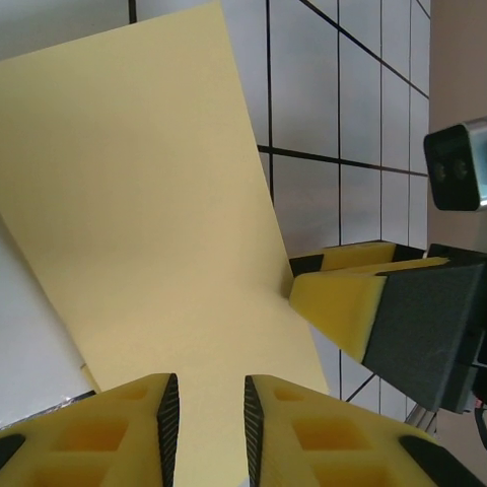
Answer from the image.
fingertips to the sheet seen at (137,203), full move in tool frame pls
Move the gripper 2.5 cm left, 2.5 cm up and 6.0 cm forward.
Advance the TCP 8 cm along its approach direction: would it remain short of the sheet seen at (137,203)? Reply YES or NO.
NO.
